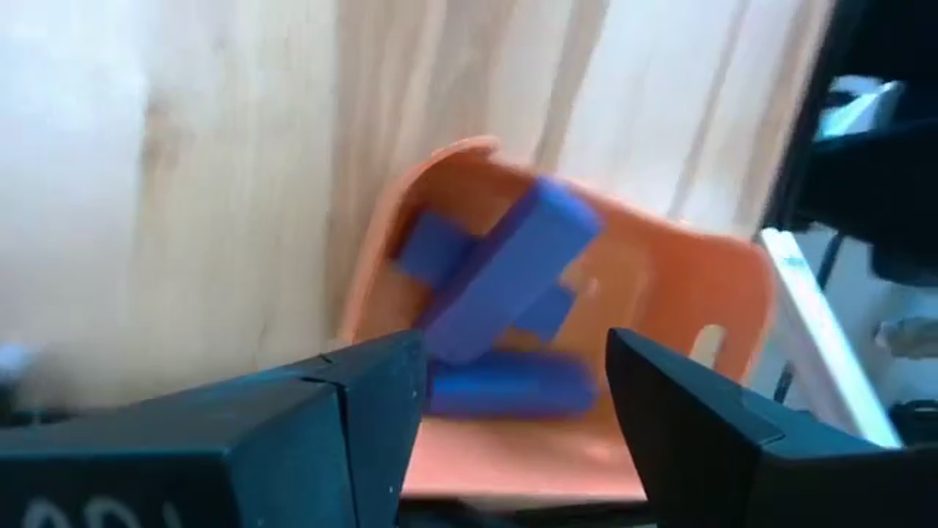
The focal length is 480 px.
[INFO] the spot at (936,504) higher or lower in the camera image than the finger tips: lower
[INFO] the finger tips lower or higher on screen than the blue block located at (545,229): lower
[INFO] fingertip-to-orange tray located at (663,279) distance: 12.3 cm
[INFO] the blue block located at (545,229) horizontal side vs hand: right
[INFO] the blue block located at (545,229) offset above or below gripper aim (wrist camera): 1.3 cm up
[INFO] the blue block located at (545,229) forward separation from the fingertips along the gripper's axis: 5.7 cm
